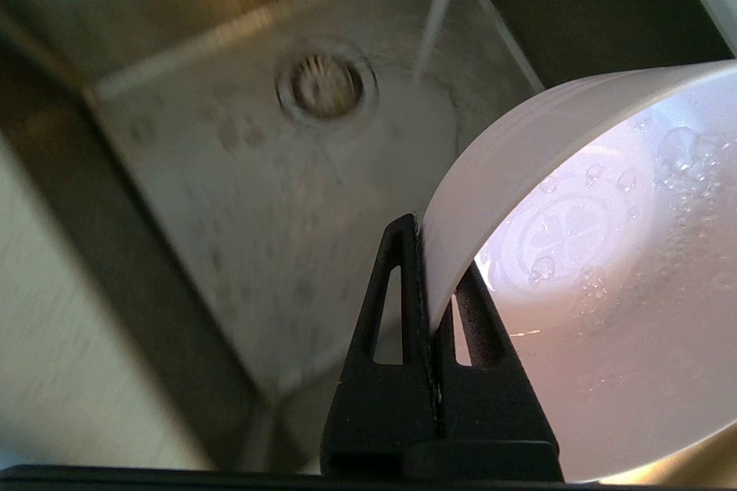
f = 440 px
Query: The drain strainer near 325,80: how wide?
Result: Maybe 4.6 inches.
Query: Work out how far the drain strainer near 325,80 is from the camera's viewpoint.
Result: Roughly 20.7 inches.
